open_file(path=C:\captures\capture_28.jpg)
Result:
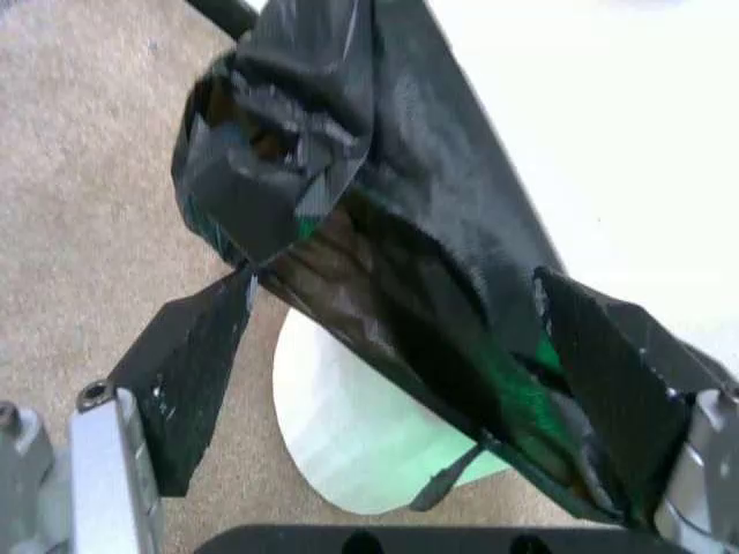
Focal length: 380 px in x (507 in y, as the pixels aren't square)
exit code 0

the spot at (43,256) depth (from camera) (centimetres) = 34
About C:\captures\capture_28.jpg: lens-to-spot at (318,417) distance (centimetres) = 33
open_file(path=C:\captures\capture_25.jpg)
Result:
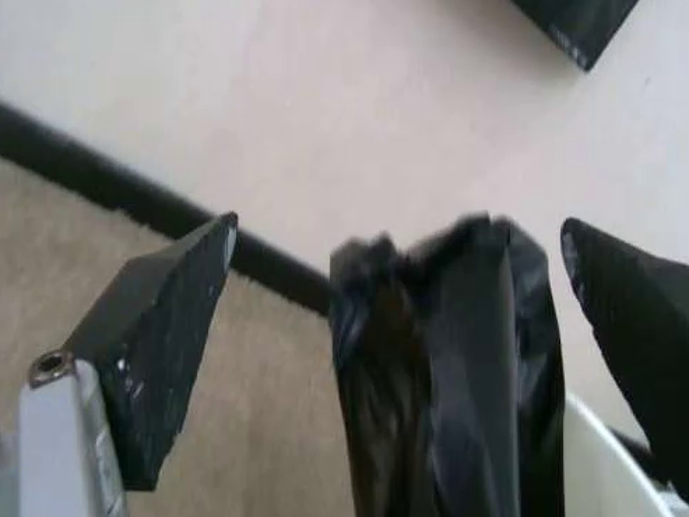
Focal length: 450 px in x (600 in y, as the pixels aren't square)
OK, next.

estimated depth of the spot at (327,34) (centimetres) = 48
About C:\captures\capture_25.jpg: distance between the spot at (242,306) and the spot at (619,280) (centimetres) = 53
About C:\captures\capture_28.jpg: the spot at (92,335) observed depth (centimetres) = 33
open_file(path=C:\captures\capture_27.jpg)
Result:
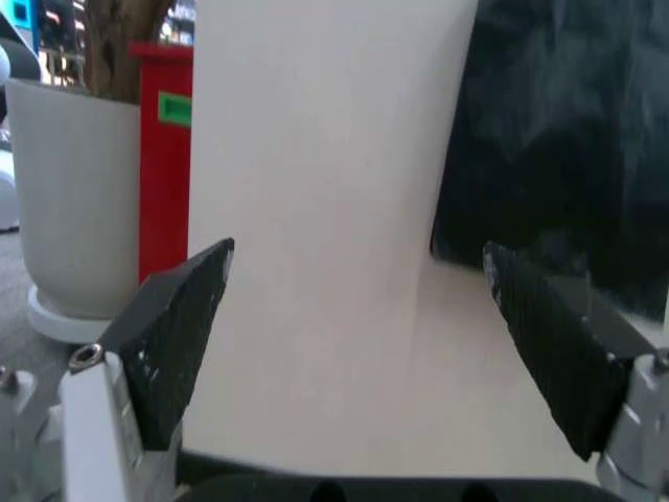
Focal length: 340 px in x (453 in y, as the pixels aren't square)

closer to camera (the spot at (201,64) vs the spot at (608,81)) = spot at (608,81)
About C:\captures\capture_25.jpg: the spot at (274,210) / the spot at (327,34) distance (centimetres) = 18
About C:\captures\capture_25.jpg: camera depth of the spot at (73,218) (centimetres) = 53
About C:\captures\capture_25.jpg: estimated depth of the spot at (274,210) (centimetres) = 59
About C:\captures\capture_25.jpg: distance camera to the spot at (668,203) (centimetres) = 61
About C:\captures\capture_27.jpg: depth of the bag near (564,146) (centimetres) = 45
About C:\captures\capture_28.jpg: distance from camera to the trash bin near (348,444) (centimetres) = 32
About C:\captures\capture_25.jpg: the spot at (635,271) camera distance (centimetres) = 10
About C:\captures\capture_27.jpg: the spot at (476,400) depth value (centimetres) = 57
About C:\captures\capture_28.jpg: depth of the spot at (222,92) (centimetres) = 15
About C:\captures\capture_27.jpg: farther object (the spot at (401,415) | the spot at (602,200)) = spot at (401,415)
